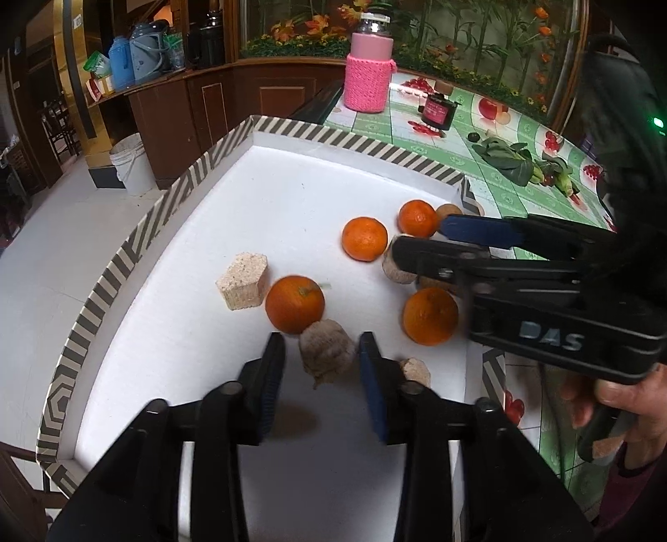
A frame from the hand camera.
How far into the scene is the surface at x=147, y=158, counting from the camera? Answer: Depth: 1.252 m.
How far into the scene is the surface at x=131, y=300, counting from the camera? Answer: Depth: 0.132 m.
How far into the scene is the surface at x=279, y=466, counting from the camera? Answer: Depth: 0.101 m.
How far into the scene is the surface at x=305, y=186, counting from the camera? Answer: Depth: 0.217 m.
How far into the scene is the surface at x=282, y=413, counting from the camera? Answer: Depth: 0.117 m.
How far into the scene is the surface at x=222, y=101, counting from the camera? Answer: Depth: 1.056 m.
